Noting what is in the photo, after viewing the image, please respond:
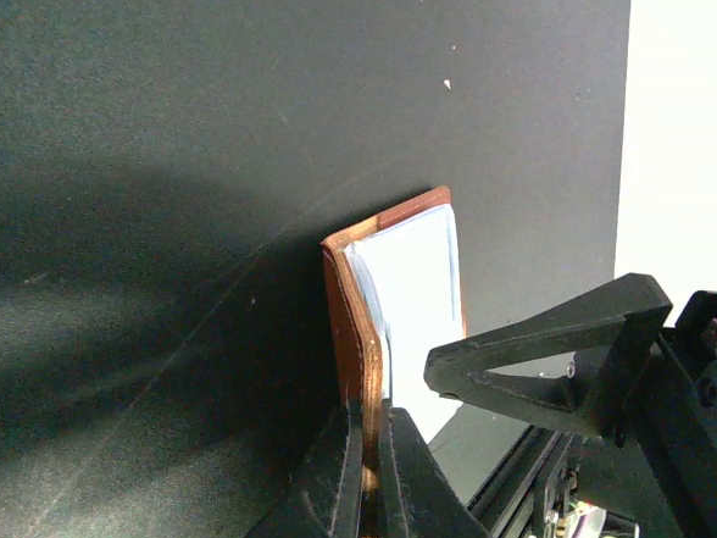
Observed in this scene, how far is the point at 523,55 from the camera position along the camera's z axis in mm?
283

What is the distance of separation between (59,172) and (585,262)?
1.564 ft

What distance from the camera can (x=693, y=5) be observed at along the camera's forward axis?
583 mm

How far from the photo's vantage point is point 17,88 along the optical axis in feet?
0.273

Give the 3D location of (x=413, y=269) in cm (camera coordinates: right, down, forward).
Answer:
(2.1, 0.0, 18.3)

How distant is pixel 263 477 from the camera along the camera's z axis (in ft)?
0.456

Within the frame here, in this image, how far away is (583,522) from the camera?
451 millimetres

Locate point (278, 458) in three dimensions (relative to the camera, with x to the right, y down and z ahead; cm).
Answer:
(-2.4, 5.6, 14.3)

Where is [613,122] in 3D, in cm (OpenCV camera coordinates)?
(29.2, -16.7, 53.7)

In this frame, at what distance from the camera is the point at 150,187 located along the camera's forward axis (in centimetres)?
10.4

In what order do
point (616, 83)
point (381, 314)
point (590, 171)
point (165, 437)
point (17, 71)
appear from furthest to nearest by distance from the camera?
1. point (616, 83)
2. point (590, 171)
3. point (381, 314)
4. point (165, 437)
5. point (17, 71)

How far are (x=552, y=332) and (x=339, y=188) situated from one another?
0.083 meters

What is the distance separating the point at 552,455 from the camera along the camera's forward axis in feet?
1.338

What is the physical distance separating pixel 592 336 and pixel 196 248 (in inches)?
4.87

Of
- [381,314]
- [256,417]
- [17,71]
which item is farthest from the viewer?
[381,314]

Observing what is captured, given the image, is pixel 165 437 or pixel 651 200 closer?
pixel 165 437

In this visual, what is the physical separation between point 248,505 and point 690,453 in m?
0.136

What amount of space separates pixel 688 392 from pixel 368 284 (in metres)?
0.104

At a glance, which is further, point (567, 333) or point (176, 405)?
point (567, 333)

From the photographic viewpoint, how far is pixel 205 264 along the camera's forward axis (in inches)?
4.61

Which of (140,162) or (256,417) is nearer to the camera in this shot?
(140,162)

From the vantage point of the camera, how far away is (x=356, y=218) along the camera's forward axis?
16.4 centimetres

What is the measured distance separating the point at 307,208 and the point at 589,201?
0.405 meters
